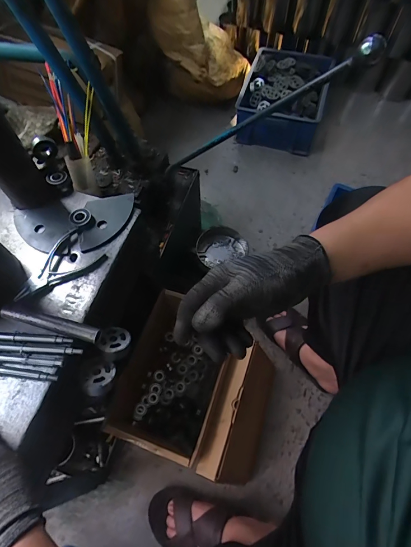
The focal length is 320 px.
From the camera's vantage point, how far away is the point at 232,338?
0.33m

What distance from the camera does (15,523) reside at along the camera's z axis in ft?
0.92

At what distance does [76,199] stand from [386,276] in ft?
1.61

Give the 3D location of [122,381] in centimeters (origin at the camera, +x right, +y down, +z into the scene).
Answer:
(-20.7, 26.9, 78.4)

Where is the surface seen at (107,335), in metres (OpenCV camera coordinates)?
(-0.153, 0.097, 0.495)

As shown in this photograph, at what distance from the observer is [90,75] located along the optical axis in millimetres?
497

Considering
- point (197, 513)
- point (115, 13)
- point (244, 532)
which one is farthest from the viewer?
point (115, 13)

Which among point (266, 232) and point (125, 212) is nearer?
point (125, 212)

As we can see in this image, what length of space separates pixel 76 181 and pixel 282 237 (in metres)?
0.67

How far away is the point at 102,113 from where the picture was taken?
1.959ft

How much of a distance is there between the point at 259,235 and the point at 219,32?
2.962 ft

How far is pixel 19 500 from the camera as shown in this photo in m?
0.30

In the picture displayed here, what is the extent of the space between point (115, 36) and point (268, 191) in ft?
2.37

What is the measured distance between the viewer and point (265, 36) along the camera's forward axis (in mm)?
1444

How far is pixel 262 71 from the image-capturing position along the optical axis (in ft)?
4.08

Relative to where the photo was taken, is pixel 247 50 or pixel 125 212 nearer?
pixel 125 212

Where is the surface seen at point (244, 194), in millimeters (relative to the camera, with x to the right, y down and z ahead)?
(143, -290, 1161)

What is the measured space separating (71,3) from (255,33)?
84.5 cm

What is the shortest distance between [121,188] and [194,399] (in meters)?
0.53

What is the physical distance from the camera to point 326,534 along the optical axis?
1.083ft

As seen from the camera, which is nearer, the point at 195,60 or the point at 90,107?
the point at 90,107

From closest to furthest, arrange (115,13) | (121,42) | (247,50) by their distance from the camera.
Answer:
(115,13) < (121,42) < (247,50)

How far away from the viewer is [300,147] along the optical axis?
120.6cm
